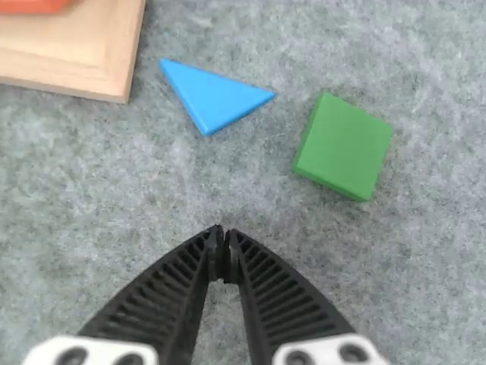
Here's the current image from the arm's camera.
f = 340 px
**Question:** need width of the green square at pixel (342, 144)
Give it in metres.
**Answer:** 0.036 metres

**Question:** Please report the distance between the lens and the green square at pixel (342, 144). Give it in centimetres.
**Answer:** 14.3 centimetres

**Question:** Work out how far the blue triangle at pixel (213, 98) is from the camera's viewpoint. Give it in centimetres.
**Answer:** 13.6 centimetres

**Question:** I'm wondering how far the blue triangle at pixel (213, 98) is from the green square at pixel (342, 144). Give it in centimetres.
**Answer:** 5.7 centimetres

